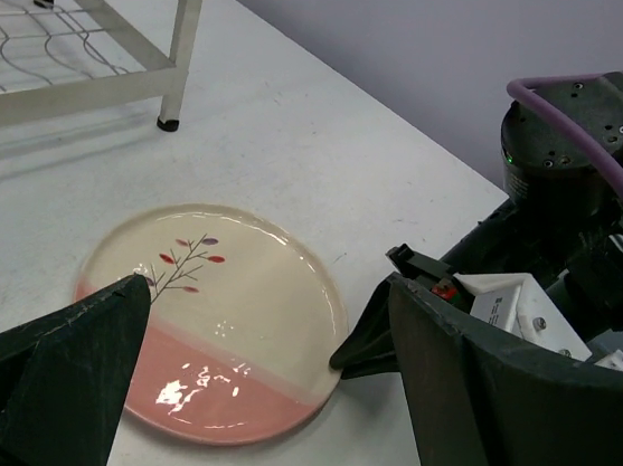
[INFO] fingertips to the plate at <247, 325> (inches): 8.1
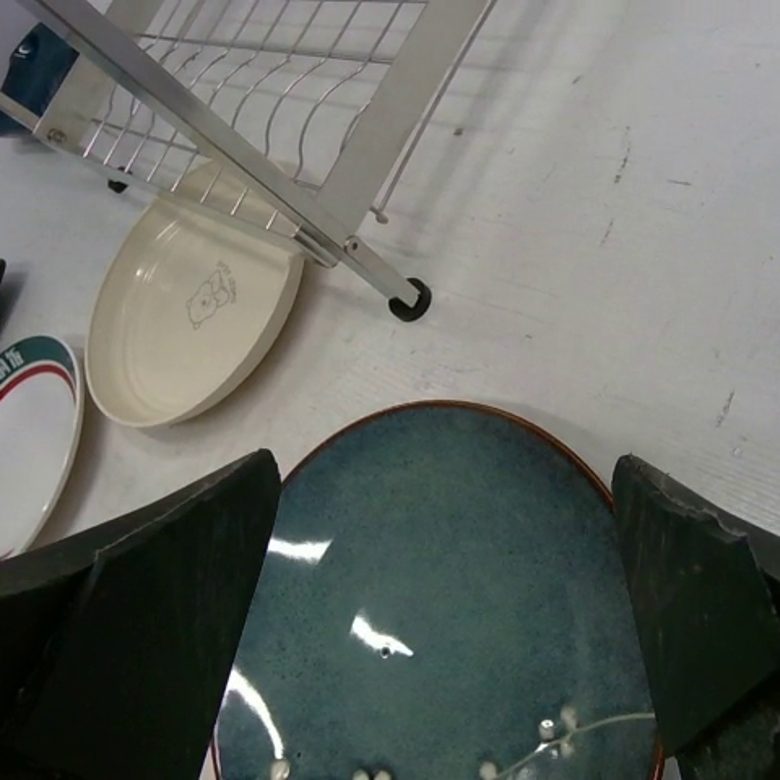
[INFO] fingertips to the dark teal plate at <442, 597> (inches): 5.5
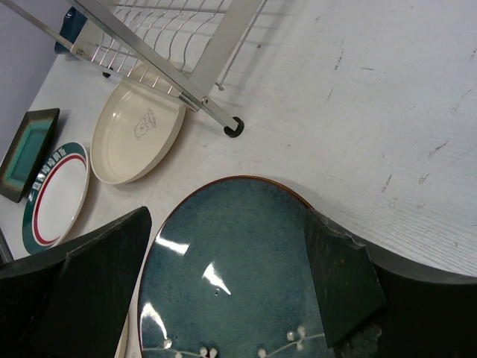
[INFO] fingertips to the dark teal plate at <227, 290> (inches): 5.6
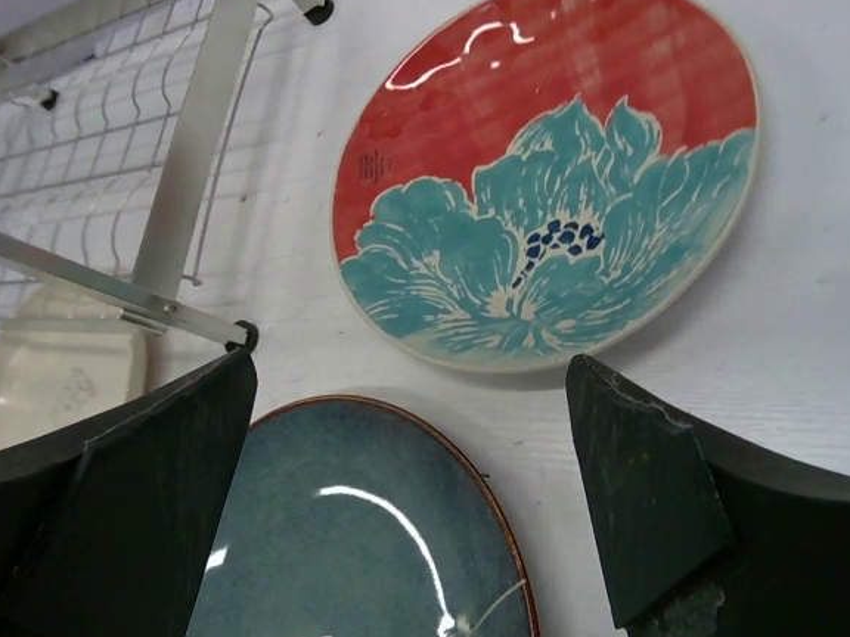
[INFO] fingertips to the white plate at <42, 382> (inches): 17.2
